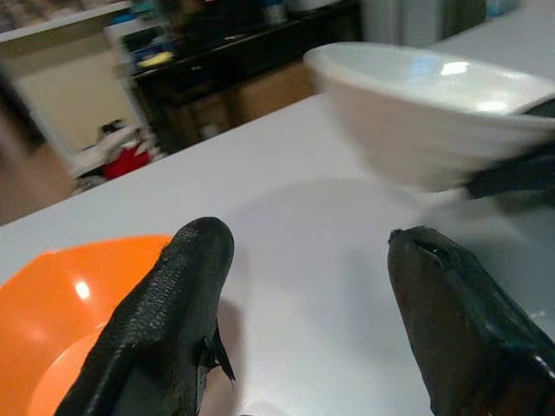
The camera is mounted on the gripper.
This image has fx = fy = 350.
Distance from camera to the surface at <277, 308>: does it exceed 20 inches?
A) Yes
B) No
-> B) No
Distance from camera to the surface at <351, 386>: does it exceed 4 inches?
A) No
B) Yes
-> B) Yes
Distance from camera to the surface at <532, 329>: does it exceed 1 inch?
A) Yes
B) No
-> A) Yes
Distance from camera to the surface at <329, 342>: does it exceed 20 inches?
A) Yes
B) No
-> B) No
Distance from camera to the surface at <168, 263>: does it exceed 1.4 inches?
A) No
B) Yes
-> B) Yes
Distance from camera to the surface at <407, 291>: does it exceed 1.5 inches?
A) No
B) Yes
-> B) Yes
